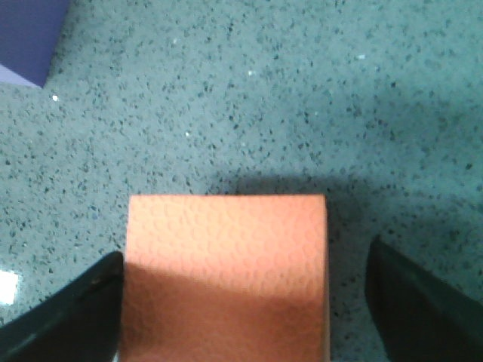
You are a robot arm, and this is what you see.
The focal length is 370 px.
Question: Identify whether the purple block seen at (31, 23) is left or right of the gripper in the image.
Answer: Left!

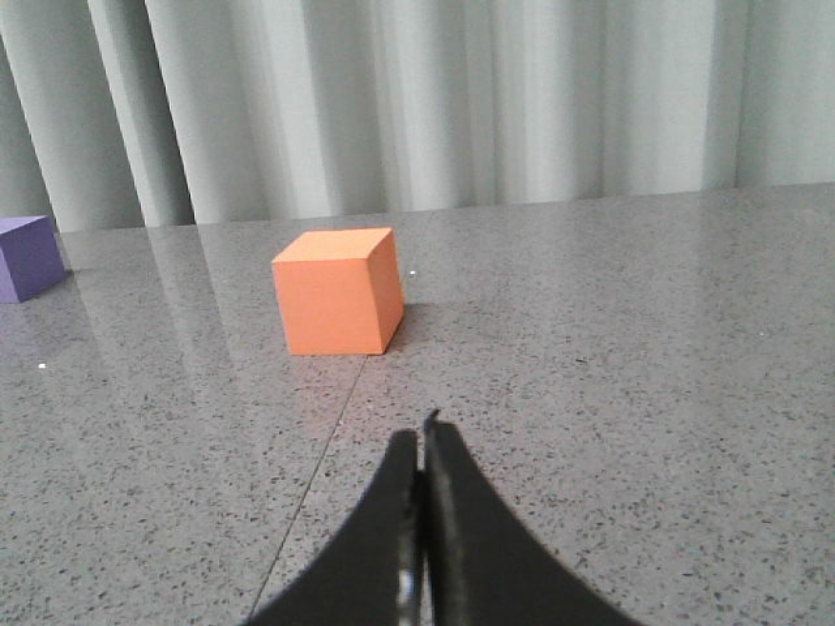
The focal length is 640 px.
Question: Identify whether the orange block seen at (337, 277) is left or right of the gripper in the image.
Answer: Left!

